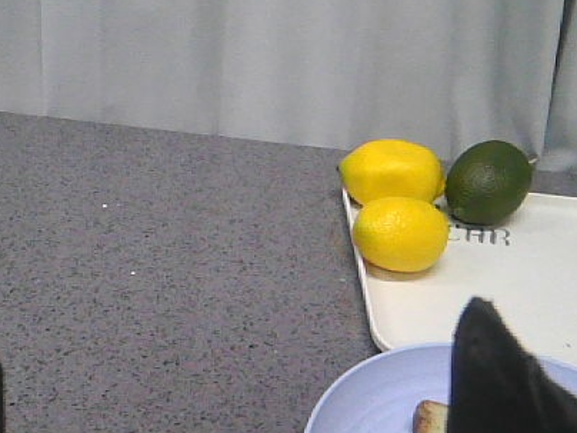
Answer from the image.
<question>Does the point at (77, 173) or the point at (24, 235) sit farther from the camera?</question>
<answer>point at (77, 173)</answer>
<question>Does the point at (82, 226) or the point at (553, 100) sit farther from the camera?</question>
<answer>point at (553, 100)</answer>
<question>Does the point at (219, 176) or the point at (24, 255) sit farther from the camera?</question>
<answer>point at (219, 176)</answer>
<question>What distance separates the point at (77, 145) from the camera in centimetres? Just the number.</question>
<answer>68</answer>
